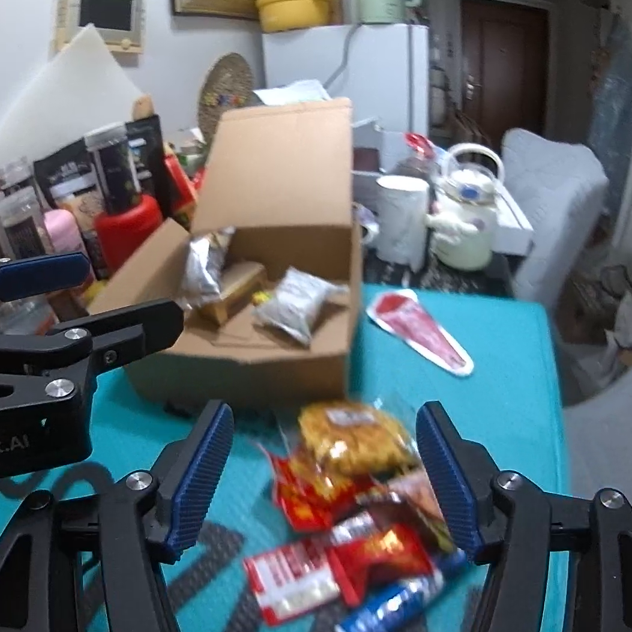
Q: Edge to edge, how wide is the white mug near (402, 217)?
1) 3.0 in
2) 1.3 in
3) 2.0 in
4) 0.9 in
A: 1) 3.0 in
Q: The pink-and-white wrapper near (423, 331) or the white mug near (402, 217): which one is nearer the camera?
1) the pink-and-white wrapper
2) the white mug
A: 1) the pink-and-white wrapper
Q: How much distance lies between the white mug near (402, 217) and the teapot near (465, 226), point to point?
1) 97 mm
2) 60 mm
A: 1) 97 mm
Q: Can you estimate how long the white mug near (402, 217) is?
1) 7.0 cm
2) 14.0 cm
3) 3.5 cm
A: 2) 14.0 cm
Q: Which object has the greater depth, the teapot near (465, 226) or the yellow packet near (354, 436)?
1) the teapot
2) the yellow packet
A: 1) the teapot
